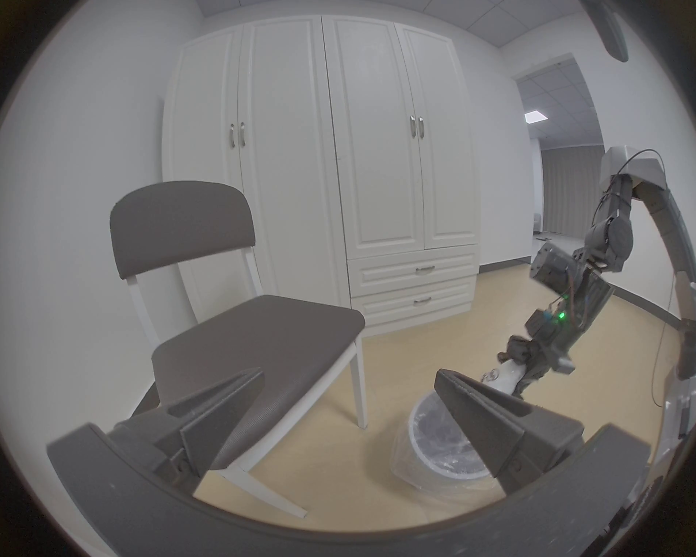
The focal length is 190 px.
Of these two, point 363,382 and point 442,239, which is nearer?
point 363,382

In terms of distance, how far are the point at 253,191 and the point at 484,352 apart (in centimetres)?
126.3

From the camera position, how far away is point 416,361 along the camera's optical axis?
2.607ft

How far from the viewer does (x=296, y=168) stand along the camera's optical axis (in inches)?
27.35

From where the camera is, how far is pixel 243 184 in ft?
2.197

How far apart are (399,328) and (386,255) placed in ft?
1.464

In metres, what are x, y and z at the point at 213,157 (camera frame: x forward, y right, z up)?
(0.603, -0.560, 0.508)

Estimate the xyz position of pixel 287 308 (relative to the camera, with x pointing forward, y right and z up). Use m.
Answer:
(0.449, -0.149, -0.074)

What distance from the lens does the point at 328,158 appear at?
0.704 m

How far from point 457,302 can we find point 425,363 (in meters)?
0.496

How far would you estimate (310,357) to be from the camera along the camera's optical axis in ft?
0.915

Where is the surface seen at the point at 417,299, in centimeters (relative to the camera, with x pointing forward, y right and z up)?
(99.1, 37.6, -11.5)

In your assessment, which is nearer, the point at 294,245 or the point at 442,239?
the point at 294,245

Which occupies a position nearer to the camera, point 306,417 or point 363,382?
point 363,382

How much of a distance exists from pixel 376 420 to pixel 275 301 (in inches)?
20.18

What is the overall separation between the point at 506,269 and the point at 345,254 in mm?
2027

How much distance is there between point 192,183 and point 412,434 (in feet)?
2.542

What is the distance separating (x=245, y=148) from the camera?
2.047 ft

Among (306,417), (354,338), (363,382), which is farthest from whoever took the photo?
(306,417)

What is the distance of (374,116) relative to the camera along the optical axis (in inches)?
26.58

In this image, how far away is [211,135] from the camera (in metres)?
0.569

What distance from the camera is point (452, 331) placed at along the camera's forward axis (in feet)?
3.120

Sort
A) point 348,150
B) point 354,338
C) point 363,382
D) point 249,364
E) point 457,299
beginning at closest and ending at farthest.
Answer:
point 249,364 → point 354,338 → point 363,382 → point 348,150 → point 457,299
